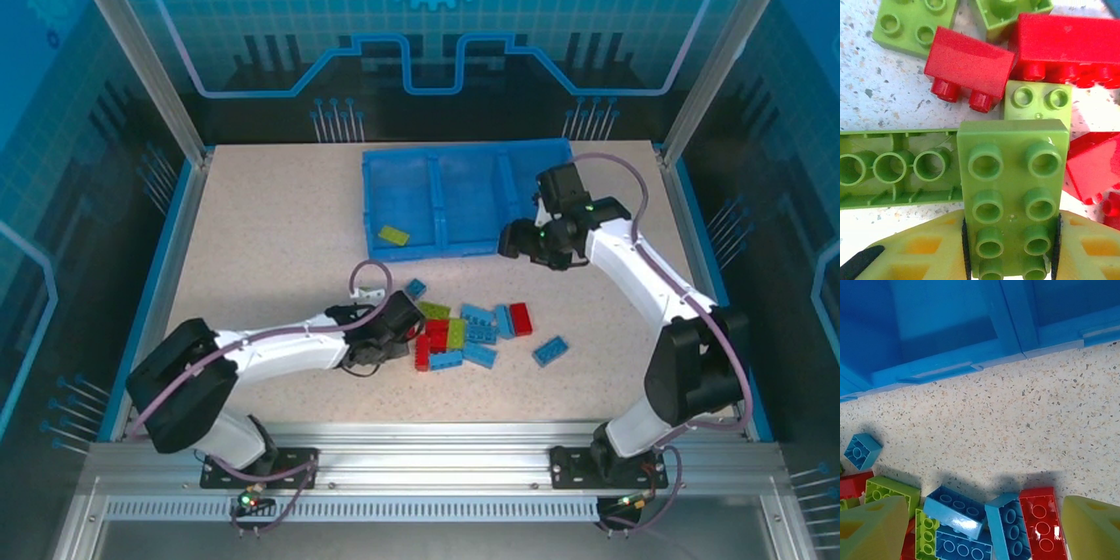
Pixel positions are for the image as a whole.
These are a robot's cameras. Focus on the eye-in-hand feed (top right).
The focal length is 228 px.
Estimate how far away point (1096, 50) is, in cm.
9.4
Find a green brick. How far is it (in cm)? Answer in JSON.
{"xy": [1011, 169], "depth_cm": 6.9}
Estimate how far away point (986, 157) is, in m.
0.067
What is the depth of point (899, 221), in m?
0.114
